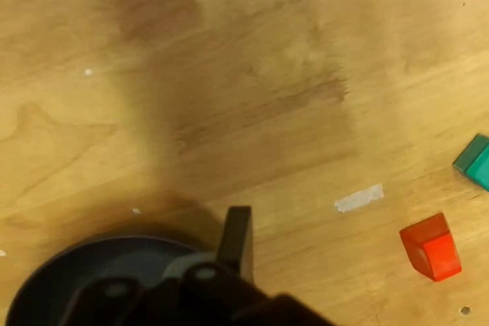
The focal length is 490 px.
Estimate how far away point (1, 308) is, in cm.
38.3
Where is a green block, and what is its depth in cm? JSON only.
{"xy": [488, 164], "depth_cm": 38.2}
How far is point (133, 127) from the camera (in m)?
0.354
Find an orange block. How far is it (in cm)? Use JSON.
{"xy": [432, 247], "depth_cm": 38.3}
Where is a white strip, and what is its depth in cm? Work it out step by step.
Position in the image: (359, 198)
Opposite edges: (335, 208), (383, 190)
Apparent size = √((383 − 335)² + (208 − 190)²) = 51 px
Physical size ≈ 4.0 cm
Distance from the camera = focal length × physical size ÷ apparent size = 490 × 4.0 ÷ 51 = 38.4 cm
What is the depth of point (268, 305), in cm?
9.5
